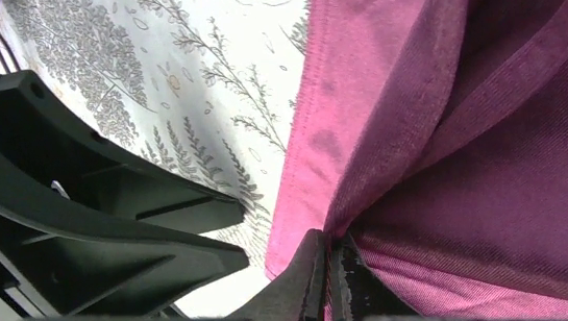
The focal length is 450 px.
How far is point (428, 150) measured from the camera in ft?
0.450

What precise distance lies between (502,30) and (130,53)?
19.7 cm

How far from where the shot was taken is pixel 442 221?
0.150 metres

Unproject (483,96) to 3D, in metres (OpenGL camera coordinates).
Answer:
(0.056, 0.018, -0.122)

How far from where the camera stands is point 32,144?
21.0cm

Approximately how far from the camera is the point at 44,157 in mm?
214

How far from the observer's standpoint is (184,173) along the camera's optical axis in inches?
10.92

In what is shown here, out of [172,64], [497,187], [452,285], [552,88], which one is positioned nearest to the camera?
[552,88]

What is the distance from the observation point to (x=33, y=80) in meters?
0.208

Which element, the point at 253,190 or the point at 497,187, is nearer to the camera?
the point at 497,187

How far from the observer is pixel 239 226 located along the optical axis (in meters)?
0.263

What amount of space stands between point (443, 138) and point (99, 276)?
0.151 metres

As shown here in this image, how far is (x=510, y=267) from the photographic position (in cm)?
14.0

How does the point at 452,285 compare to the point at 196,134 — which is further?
the point at 196,134

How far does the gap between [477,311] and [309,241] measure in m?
0.078

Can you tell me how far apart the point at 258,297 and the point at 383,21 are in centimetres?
9.7

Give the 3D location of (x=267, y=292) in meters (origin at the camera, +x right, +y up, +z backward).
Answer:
(-0.003, -0.026, -0.090)

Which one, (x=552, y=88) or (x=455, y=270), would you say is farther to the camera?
(x=455, y=270)

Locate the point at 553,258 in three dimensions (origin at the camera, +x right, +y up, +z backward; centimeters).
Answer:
(8.3, -3.0, -12.9)

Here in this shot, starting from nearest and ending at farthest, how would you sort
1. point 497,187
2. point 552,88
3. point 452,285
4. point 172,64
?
1. point 552,88
2. point 497,187
3. point 452,285
4. point 172,64

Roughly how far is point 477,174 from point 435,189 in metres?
0.016

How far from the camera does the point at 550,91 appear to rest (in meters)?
0.114

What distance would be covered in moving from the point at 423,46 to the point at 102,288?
16.1cm
